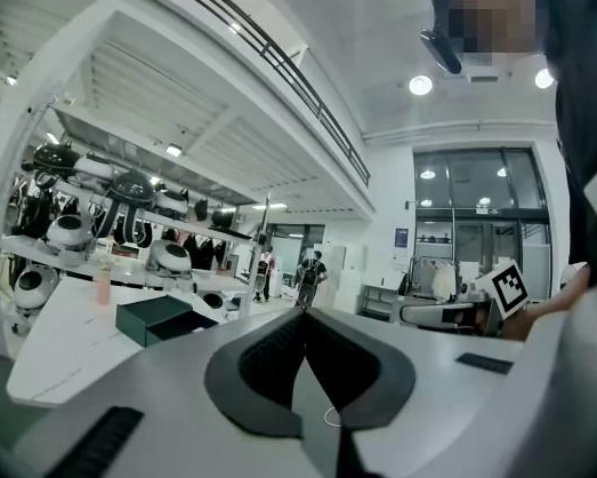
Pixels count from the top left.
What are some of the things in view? Gripper jaws, dark green box, pink bottle, helmet-like objects on racks, hanging clothes, people, windows, ceiling lights, black-and-white square marker
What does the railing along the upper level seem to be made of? Dark metal
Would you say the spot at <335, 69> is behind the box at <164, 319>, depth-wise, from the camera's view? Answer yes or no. yes
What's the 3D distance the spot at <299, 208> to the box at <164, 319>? Somewhere around 4.98 meters.
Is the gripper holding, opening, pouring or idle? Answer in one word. Idle
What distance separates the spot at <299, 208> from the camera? Looks like 5.25 meters.
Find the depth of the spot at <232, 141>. The depth is 2.33 meters.
